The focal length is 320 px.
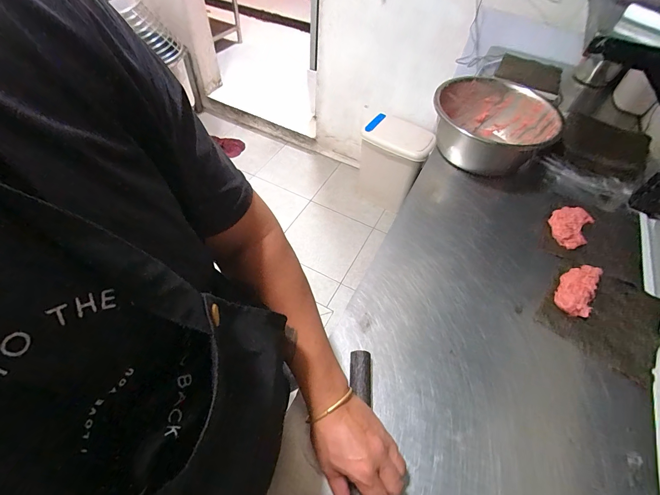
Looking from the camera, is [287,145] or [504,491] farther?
[287,145]

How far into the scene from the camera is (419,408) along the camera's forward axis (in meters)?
0.468

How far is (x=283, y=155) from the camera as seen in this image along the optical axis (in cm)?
205.6

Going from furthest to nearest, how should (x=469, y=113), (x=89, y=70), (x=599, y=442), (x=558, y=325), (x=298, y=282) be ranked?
1. (x=469, y=113)
2. (x=558, y=325)
3. (x=599, y=442)
4. (x=298, y=282)
5. (x=89, y=70)

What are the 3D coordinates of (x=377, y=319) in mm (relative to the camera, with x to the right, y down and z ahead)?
(81, 123, 547)

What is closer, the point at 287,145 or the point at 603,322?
the point at 603,322

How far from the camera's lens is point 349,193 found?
1.844 meters

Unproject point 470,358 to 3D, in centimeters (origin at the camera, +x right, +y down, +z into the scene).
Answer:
(23.0, 18.2, 52.2)

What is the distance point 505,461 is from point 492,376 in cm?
11.5

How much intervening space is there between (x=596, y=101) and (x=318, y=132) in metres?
1.295

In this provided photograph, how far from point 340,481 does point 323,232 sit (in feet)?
4.513

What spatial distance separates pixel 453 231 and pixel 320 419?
482 millimetres

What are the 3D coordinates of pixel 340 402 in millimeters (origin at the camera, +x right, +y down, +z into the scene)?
(13, 189, 387)

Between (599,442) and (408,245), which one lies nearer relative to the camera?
(599,442)

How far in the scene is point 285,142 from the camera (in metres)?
2.076

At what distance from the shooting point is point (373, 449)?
364 mm

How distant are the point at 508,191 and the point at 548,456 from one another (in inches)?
21.82

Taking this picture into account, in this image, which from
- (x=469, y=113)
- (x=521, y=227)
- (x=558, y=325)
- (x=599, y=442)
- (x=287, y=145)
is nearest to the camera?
(x=599, y=442)

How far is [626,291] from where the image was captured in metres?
0.599

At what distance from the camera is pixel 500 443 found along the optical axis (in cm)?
45.0

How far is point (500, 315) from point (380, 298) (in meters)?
0.214

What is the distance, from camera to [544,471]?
0.432 metres

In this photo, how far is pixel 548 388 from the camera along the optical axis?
49.8cm
